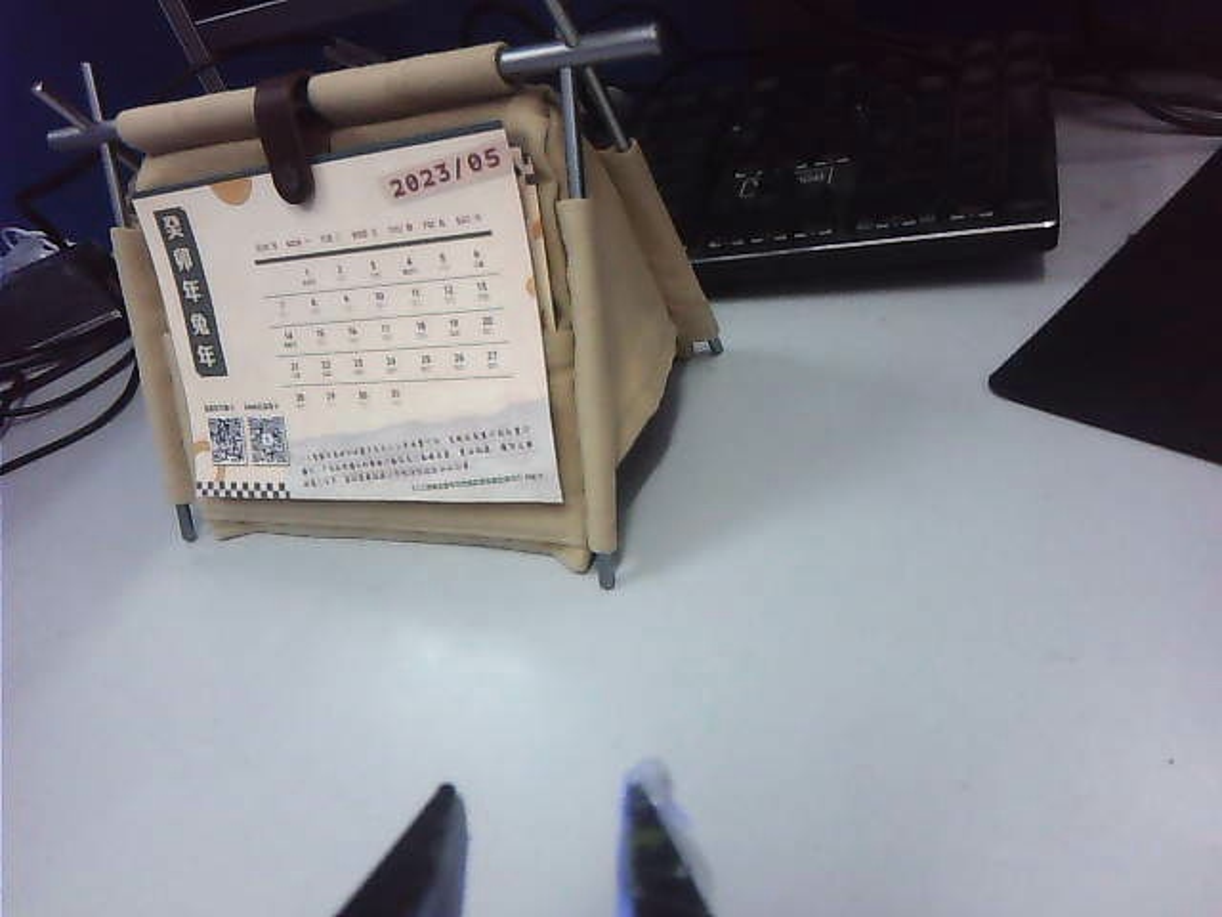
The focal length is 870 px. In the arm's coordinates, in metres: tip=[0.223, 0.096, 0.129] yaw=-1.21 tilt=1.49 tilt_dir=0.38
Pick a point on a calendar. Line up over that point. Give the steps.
Calendar: at (611, 285)
Going straight down, the gripper lands: below the picture
Error right in the picture ≈ -0.007 m
Error up in the picture ≈ 0.202 m
Picture right, in the arm's axes = (cos(yaw), sin(yaw)) = (cos(-1.21), sin(-1.21)) = (0.353, -0.936)
Picture up, in the arm's axes = (-sin(yaw), cos(yaw)) = (0.936, 0.353)
Move = error right * picture right + error up * picture up = -0.007 * (0.353, -0.936) + 0.202 * (0.936, 0.353) = (0.187, 0.078) m
Goal = tip + move = (0.223, 0.096) + (0.187, 0.078) = (0.410, 0.174) m
Distance to move = sqrt(0.187^2 + 0.078^2) = 0.203 m
Lined up before the move (within 0.02 m)? 0.203 >= 0.02, so no
